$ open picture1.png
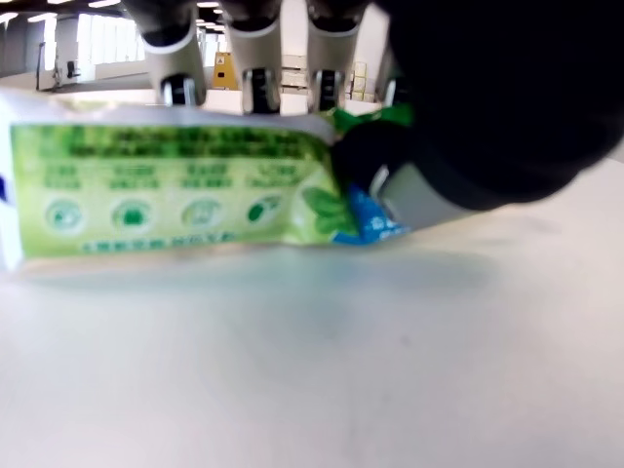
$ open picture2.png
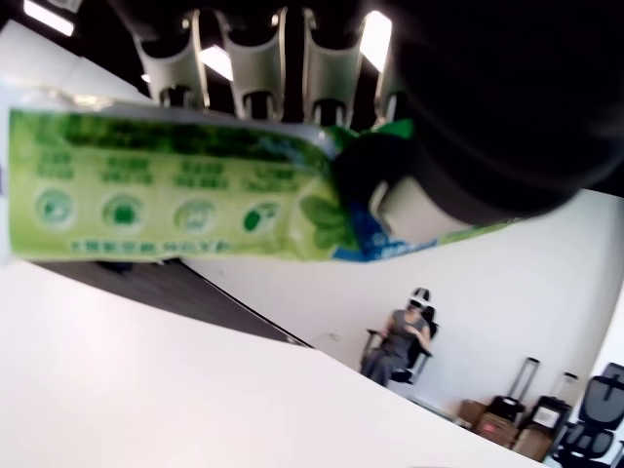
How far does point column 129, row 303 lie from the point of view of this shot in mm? Maybe 594 mm.
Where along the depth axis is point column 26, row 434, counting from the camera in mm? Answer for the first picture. About 56 mm from the camera.
